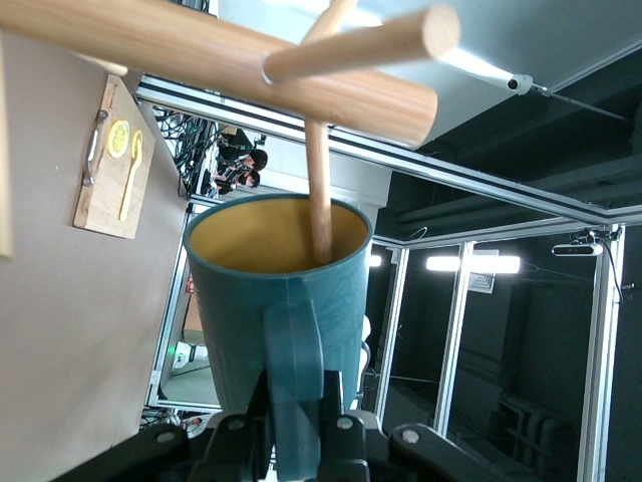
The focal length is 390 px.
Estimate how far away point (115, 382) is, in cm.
107.8
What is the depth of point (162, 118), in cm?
96.2
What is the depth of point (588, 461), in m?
0.875
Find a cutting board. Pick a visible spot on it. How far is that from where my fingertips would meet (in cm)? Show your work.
Where the fingertips would meet: at (299, 392), depth: about 16.4 cm
Cutting board: at (101, 200), depth: about 62.2 cm
Ahead = object depth - fingertip depth = 62.2 - 16.4 = 45.8 cm
Right of the fingertips: about -34.8 cm
Down from the fingertips: about -13.5 cm
Straight-line distance = sqrt(ahead^2 + right^2 + down^2) = sqrt(45.8^2 + (-34.8)^2 + (-13.5)^2) = 59.1 cm
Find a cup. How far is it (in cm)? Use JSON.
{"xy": [282, 313], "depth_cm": 13.5}
